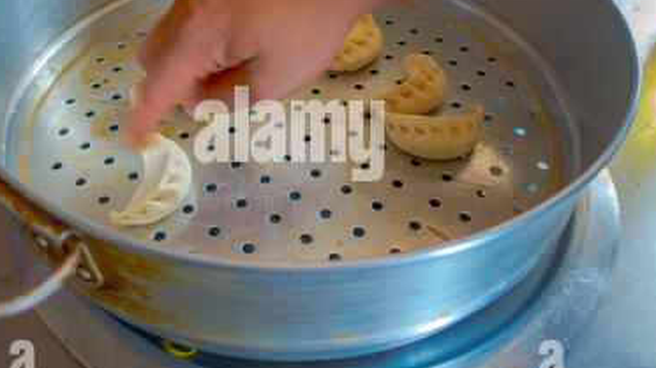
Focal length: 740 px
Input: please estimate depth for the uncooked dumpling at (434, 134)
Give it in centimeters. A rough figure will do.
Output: 55 centimeters
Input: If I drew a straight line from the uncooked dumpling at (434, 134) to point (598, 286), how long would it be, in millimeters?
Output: 154 millimeters
